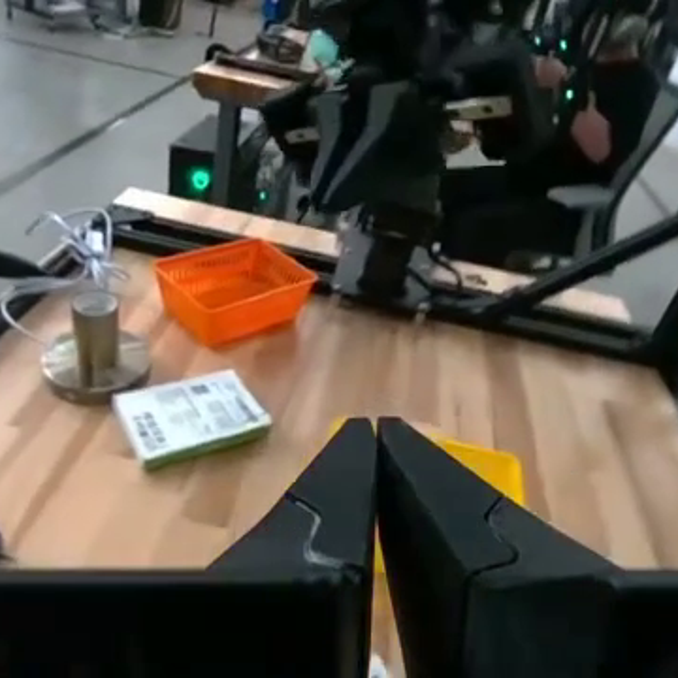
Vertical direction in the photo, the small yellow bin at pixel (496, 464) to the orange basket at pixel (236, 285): up.
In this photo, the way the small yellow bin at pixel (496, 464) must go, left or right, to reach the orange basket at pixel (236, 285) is left.
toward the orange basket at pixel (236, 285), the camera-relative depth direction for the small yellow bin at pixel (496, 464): farther
